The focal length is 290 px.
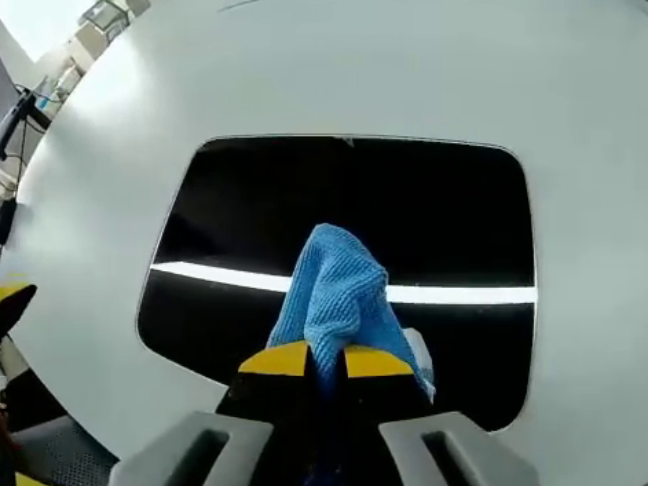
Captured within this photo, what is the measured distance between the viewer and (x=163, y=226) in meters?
0.187

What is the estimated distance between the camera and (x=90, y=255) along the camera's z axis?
0.202 metres

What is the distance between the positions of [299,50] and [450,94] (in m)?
0.155

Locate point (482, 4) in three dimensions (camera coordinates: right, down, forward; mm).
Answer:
(204, -285, 225)

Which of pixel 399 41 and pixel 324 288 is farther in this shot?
pixel 399 41

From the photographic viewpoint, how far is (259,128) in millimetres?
203

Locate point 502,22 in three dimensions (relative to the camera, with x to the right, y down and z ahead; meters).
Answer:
(0.207, -0.237, 0.206)

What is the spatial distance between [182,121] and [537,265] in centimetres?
30.1

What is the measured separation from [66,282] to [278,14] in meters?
0.405

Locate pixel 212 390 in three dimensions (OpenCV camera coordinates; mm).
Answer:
(-62, 86, 142)

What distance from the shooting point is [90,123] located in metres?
0.307

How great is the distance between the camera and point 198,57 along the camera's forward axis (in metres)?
0.285

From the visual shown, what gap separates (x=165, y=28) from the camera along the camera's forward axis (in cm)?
39.3

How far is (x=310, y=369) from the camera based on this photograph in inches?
3.72

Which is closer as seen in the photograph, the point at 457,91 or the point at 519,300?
the point at 519,300

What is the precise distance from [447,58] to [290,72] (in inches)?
5.56

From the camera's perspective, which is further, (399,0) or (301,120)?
(399,0)

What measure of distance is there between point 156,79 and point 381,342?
39.8 centimetres

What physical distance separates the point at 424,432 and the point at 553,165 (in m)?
0.182

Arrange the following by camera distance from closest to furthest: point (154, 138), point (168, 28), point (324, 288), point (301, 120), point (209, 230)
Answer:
point (324, 288)
point (209, 230)
point (301, 120)
point (154, 138)
point (168, 28)

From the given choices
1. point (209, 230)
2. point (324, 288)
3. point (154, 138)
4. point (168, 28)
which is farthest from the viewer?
point (168, 28)

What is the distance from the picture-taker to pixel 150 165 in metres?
0.221

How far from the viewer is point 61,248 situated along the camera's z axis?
0.717ft
